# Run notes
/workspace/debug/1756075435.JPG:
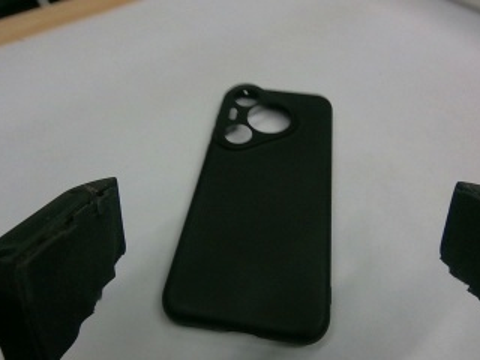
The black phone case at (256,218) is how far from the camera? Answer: 0.172 m from the camera.
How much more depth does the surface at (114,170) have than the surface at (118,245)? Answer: Roughly 0.121 m.
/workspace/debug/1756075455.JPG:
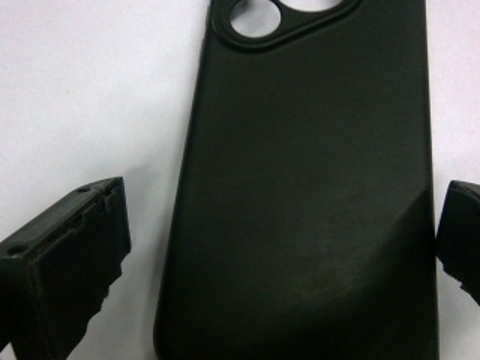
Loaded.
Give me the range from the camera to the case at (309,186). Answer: Looks like 0.096 m.
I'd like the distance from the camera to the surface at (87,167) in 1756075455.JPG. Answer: It's about 0.114 m away.
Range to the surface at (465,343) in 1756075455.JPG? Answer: It's 0.090 m away.
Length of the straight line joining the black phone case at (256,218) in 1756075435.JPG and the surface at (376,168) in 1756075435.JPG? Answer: 0.087 m or so.
